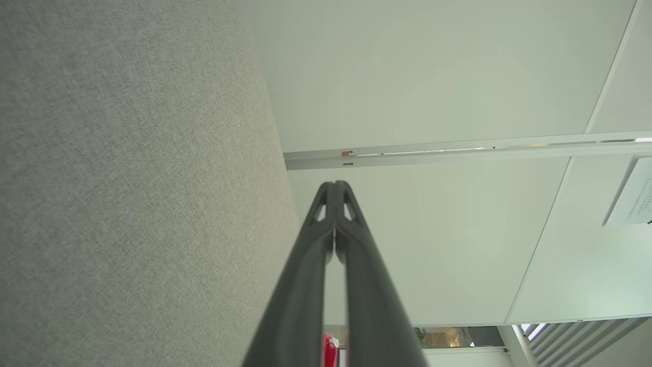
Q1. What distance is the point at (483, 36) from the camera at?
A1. Roughly 0.589 meters

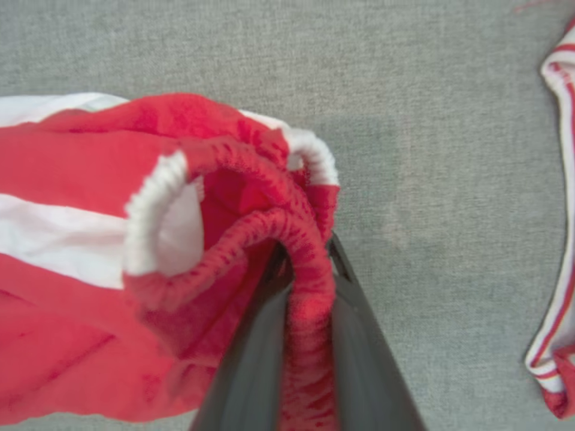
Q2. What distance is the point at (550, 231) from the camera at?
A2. Roughly 0.126 meters

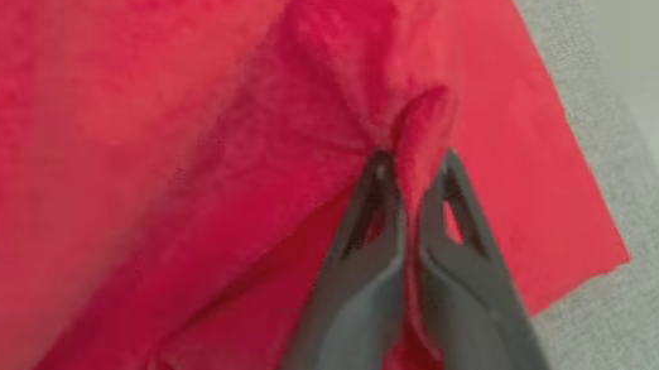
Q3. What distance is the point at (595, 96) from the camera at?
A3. Roughly 0.260 meters

